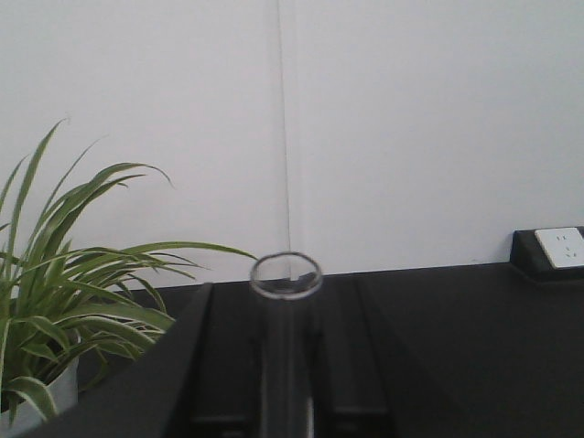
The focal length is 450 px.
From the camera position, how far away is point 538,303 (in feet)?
2.594

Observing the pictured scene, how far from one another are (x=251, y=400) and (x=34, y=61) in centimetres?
80.3

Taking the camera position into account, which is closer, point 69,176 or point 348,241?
point 69,176

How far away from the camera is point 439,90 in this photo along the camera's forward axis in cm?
79.9

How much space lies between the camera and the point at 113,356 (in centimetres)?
68.4

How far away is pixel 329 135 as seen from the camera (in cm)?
80.5

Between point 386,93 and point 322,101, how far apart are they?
114mm

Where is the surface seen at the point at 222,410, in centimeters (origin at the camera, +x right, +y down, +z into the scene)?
(-1.1, 3.1, 7.6)

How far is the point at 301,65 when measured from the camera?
2.485 feet

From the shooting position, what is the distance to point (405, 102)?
0.800m

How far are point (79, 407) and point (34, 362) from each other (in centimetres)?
43.8

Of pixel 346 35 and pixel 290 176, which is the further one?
pixel 290 176

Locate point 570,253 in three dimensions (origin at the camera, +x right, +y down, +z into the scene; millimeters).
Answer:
(520, 64, 867)

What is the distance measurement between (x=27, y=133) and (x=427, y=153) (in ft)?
2.292

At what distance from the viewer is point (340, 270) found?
904 mm

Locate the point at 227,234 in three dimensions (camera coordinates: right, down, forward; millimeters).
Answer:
(-121, 29, 850)

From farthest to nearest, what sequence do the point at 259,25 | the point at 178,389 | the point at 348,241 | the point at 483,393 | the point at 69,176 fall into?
the point at 348,241, the point at 69,176, the point at 259,25, the point at 483,393, the point at 178,389

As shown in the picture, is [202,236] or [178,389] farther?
[202,236]

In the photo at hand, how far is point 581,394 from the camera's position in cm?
58.8

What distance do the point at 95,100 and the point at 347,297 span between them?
2.463ft

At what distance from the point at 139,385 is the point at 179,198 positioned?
2.511ft

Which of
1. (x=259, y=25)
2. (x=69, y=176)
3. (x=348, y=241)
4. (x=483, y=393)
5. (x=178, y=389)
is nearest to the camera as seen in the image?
(x=178, y=389)

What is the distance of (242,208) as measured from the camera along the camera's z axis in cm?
83.5
